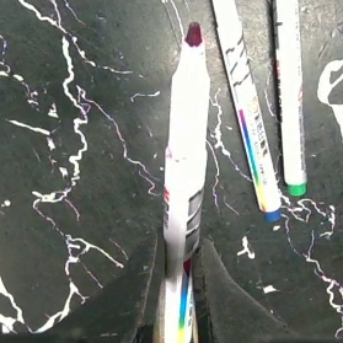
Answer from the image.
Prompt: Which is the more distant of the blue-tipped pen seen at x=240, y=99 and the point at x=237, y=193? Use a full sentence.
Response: Of the two, the blue-tipped pen seen at x=240, y=99 and the point at x=237, y=193, the farther is the point at x=237, y=193.

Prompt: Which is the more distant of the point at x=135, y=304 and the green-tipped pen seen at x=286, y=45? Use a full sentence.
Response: Of the two, the point at x=135, y=304 and the green-tipped pen seen at x=286, y=45, the farther is the green-tipped pen seen at x=286, y=45.

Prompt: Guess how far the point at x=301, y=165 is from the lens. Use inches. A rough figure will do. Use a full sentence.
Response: Measured from the camera, the point at x=301, y=165 is 9 inches away.

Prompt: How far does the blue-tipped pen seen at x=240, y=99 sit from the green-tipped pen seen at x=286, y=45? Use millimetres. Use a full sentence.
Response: distance from the green-tipped pen seen at x=286, y=45 to the blue-tipped pen seen at x=240, y=99 is roughly 29 millimetres

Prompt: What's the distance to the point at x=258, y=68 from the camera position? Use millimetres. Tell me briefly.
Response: The depth of the point at x=258, y=68 is 212 millimetres.

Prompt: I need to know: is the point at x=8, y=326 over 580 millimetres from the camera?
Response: No.

